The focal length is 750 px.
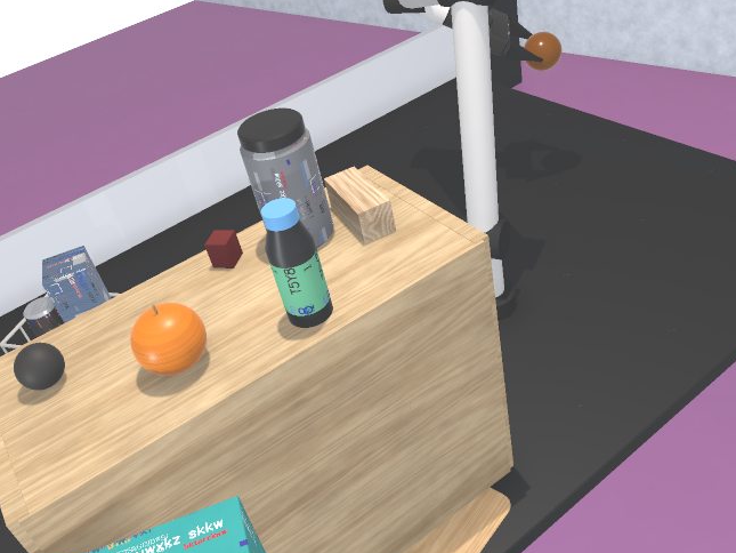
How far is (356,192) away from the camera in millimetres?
775

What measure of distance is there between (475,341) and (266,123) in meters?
0.312

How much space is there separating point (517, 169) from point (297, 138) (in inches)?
34.94

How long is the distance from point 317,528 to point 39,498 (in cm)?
29.8

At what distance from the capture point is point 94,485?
59.3 centimetres

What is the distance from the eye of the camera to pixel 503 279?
1.198 metres

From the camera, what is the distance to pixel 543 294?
47.46 inches

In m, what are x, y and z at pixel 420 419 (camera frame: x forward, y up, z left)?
(0.801, -0.153, -0.056)

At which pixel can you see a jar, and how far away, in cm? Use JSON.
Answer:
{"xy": [285, 167], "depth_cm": 70.6}

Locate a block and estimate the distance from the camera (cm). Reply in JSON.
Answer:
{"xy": [360, 205], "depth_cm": 75.5}

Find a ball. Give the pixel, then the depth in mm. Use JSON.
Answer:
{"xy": [543, 50], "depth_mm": 1230}

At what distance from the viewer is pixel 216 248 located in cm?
76.3

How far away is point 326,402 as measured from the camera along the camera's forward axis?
706 millimetres

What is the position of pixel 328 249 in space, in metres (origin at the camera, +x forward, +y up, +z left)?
(0.771, 0.028, 0.041)

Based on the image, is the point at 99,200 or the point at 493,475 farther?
the point at 99,200

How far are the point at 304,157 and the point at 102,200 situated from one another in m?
0.888

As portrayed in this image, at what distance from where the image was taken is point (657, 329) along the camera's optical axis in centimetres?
110.0

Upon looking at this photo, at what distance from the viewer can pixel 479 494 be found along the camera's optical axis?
93.9 centimetres
